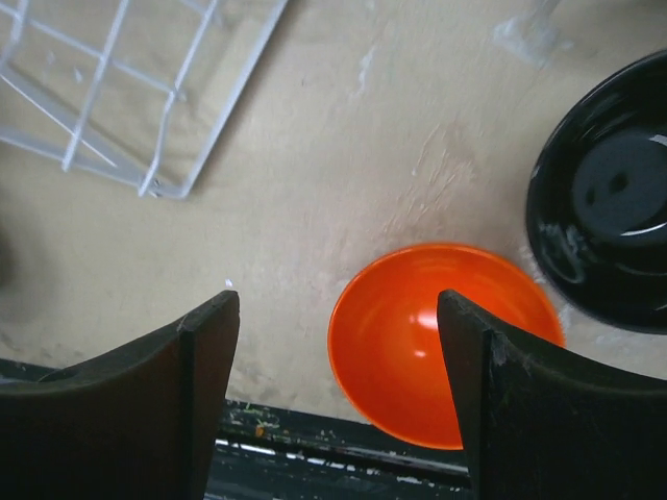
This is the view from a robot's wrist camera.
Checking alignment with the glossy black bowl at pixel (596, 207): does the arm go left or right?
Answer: From what I can see, right.
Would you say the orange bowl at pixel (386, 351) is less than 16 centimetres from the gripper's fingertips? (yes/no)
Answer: yes
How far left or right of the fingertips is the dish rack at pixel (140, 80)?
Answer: About 12.3 centimetres to the left.
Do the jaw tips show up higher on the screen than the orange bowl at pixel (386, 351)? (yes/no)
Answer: Yes.
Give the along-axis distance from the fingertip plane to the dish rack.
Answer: Something like 16.2 centimetres.
